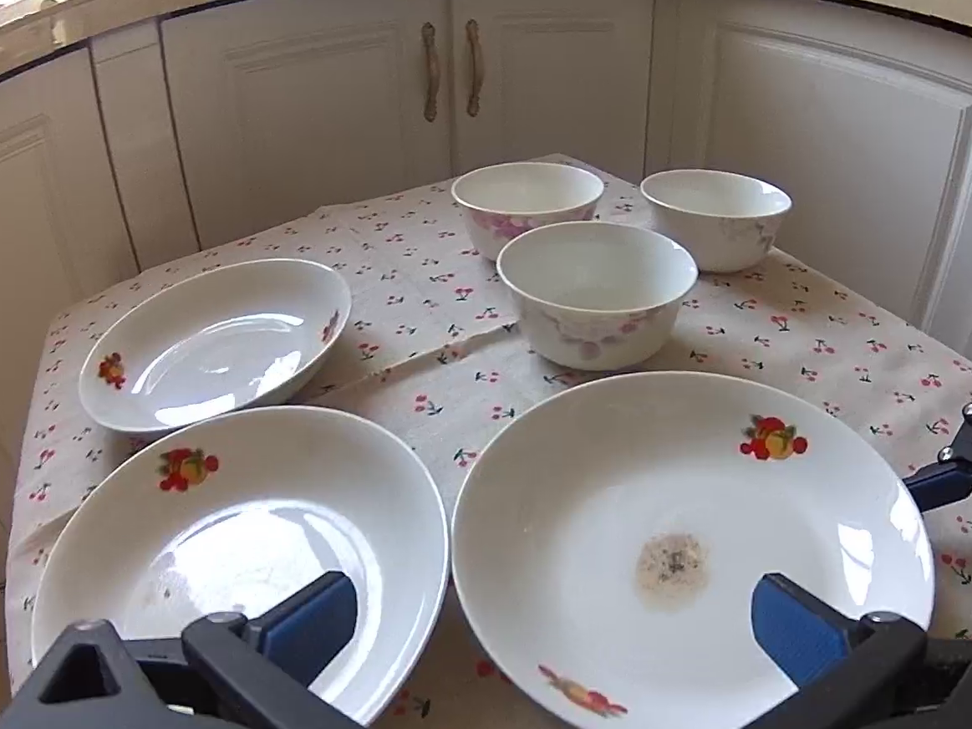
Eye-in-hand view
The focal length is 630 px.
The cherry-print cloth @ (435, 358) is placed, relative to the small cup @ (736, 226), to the left in this shot.
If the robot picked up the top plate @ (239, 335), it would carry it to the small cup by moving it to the right in the frame.
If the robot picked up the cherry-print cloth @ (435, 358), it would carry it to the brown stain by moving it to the right in the frame.
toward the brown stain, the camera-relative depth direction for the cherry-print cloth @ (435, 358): closer
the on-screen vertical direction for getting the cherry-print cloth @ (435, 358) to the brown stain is down
